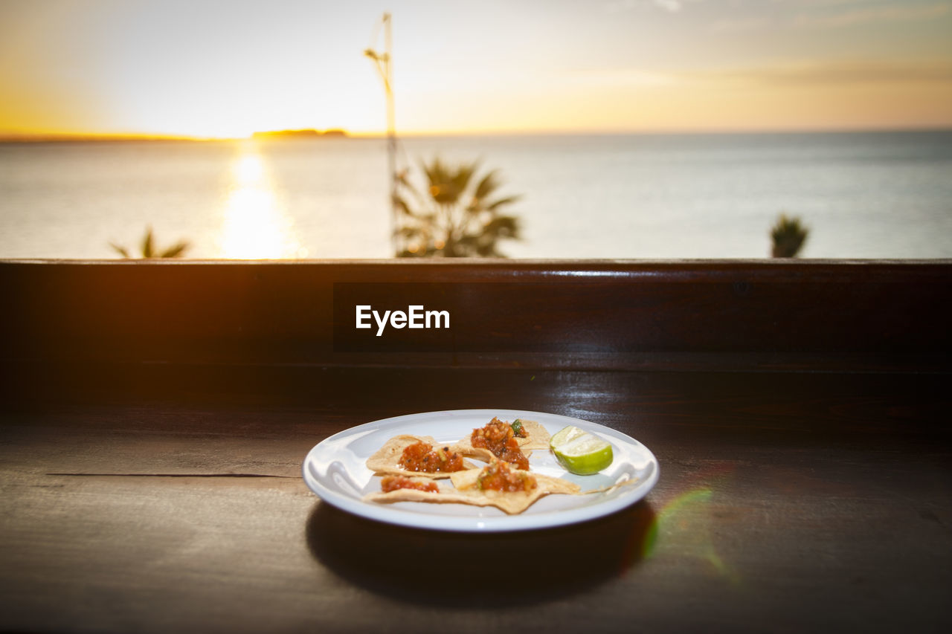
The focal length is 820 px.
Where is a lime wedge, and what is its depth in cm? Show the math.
Position in the image: (581, 450)
Opposite edges: (550, 440), (610, 463)
Size in the image = √((610 − 550)² + (463 − 440)²) = 64 px
True size ≈ 4.4 cm
Distance from the camera = focal length × true size / size in the image = 820 × 4.4 / 64 = 56.4 cm
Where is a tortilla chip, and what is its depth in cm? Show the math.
Position in the image: (509, 497)
Opposite edges: (456, 489), (578, 491)
Size in the image = √((578 − 456)² + (491 − 489)²) = 122 px
True size ≈ 7.6 cm
Distance from the camera = focal length × true size / size in the image = 820 × 7.6 / 122 = 51.1 cm
